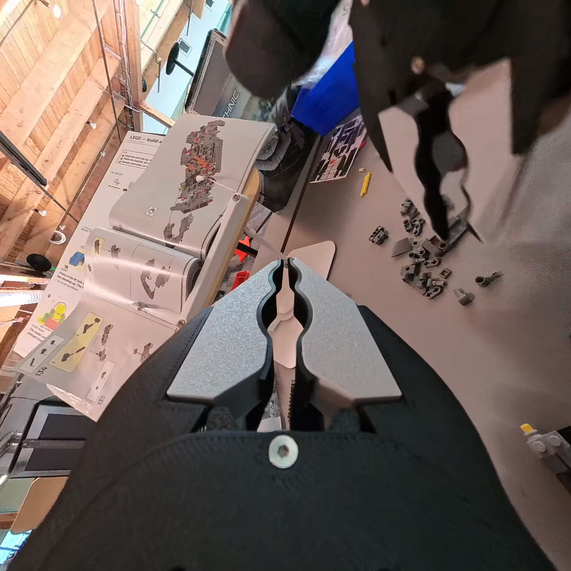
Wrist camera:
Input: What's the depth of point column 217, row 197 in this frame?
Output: Depth: 364 millimeters.
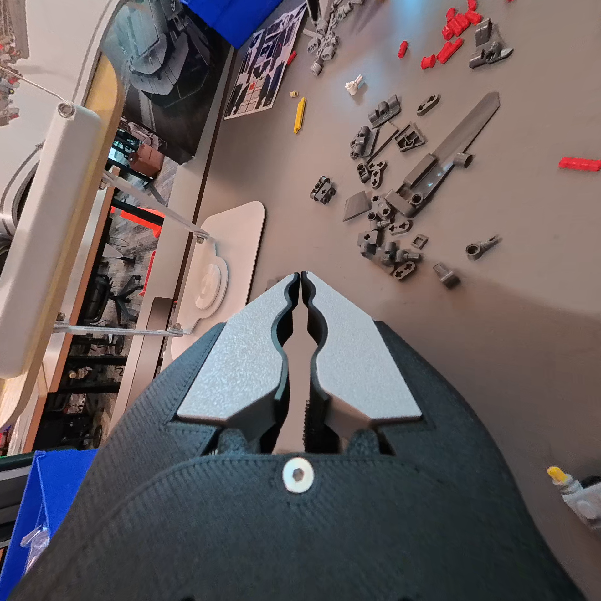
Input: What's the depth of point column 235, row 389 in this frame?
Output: Depth: 70 millimeters.
